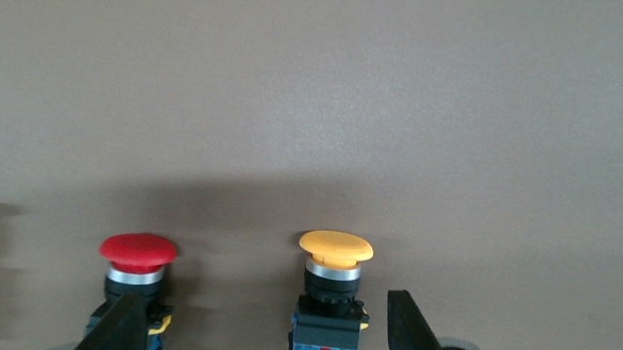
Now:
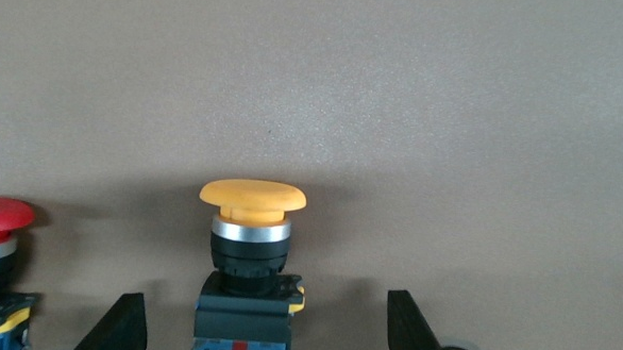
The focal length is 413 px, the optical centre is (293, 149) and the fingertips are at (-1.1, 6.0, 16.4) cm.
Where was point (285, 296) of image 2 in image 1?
[356, 317]
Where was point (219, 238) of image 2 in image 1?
[311, 274]
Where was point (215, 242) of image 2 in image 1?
[308, 276]
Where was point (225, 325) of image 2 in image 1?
[315, 335]
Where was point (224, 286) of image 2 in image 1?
[312, 306]
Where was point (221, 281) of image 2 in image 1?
[310, 302]
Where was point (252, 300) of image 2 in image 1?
[334, 319]
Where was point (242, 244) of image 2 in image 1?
[329, 280]
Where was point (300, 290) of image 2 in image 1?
[366, 313]
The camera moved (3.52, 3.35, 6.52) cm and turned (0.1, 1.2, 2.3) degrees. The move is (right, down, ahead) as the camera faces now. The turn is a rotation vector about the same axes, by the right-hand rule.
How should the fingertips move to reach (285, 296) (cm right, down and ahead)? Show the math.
Match in image 1: (356, 317)
Lens distortion: small
Corrected for the turn = (356, 317) rotated by (-0.1, -1.2, -2.3) degrees = (354, 315)
Parallax in x = 354 - 285 = 69 px
Pixels from centre = 354 - 293 = 61 px
Depth = (focal length × move right - pixels from centre × move ahead) / parallax = (413 × 3.52 - 61 × 6.52) / 69 = (1453.76 - 397.72) / 69 = 1056.04 / 69 = 15.3 cm
Right of the camera = (x - centre x) × depth / focal length = (285 - 293) × 15.3 / 413 = -0.3 cm
Down from the camera = (y - centre y) × depth / focal length = (296 - 149) × 15.3 / 413 = 5.4 cm
Offset = (right, down, depth) - fingertips = (-0.3, 5.4, 15.3) - (-1.1, 6.0, 16.4) = (0.8, -0.6, -1.1) cm
Would closing now pinch that exact spot? yes
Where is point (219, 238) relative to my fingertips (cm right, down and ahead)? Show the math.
Match in image 1: (311, 274)
Lens distortion: small
Corrected for the turn = (311, 274) rotated by (-0.1, -1.2, -2.3) degrees = (307, 274)
Parallax in x = 307 - 219 = 88 px
Pixels from centre = 307 - 293 = 14 px
Depth = (focal length × move right - pixels from centre × move ahead) / parallax = (413 × 3.52 - 14 × 6.52) / 88 = (1453.76 - 91.28) / 88 = 1362.48 / 88 = 15.5 cm
Right of the camera = (x - centre x) × depth / focal length = (219 - 293) × 15.5 / 413 = -2.8 cm
Down from the camera = (y - centre y) × depth / focal length = (238 - 149) × 15.5 / 413 = 3.3 cm
Offset = (right, down, depth) - fingertips = (-2.8, 3.3, 15.5) - (-1.1, 6.0, 16.4) = (-1.7, -2.7, -0.9) cm
Would closing now pinch that exact spot? no
